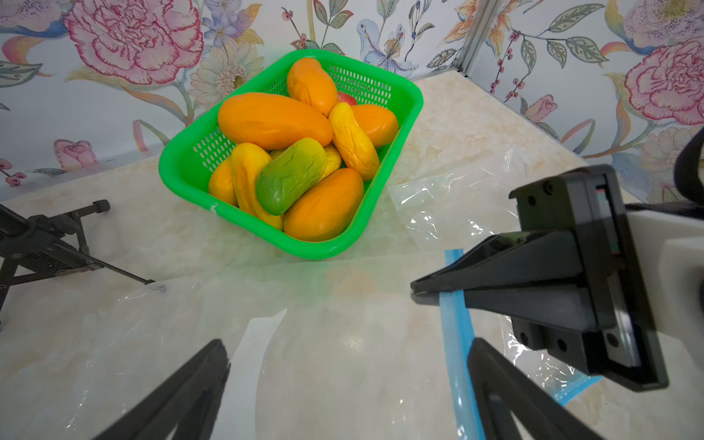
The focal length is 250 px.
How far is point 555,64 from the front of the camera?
0.58 metres

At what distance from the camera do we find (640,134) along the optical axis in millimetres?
505

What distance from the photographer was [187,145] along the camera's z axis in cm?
31.5

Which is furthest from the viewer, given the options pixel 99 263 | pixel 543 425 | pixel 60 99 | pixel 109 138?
pixel 109 138

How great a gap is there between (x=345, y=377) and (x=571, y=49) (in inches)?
30.22

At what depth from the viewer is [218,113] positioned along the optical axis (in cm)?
32.6

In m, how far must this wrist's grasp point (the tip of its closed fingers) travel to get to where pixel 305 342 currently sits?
0.22

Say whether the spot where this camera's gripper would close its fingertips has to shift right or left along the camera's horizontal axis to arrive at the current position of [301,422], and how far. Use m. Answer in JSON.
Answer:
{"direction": "left", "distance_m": 0.047}

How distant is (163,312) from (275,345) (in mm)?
139

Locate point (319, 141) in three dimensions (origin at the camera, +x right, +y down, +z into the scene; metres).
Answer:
(-0.041, -0.098, 0.352)

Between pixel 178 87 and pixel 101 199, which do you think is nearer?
pixel 101 199

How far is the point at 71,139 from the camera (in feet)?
1.25

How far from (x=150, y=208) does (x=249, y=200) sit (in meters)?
0.18

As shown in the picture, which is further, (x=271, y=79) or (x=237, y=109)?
(x=271, y=79)

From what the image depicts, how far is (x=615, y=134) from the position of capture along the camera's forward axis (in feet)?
1.76

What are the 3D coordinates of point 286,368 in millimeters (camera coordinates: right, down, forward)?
(-68, 159, 272)

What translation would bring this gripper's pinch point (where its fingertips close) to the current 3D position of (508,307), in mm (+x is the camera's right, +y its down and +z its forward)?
(80, -7, 29)

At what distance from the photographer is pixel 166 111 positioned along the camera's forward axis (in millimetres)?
422

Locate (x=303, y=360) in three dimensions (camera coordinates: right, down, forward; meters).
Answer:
(-0.051, 0.154, 0.278)

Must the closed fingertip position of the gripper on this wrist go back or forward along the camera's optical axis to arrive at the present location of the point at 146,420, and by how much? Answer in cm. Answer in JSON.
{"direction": "back", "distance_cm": 3.4}

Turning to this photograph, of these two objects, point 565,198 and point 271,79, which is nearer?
point 565,198

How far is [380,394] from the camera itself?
26.8cm

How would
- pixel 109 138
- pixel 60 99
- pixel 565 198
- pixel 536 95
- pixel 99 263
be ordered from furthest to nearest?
pixel 536 95 → pixel 109 138 → pixel 60 99 → pixel 99 263 → pixel 565 198

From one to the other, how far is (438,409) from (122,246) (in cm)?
43.4

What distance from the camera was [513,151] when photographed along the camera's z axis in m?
0.52

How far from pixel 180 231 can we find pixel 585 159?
2.810ft

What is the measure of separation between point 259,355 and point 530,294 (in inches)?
10.60
